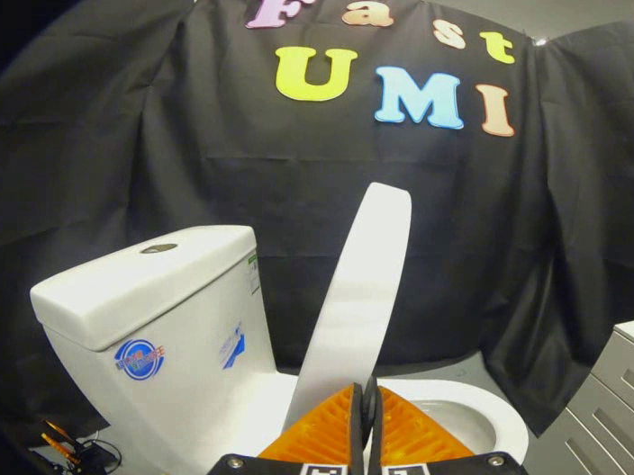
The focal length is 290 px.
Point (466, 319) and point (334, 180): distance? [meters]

0.817

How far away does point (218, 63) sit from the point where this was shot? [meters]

0.940

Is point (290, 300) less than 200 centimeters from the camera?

Yep.

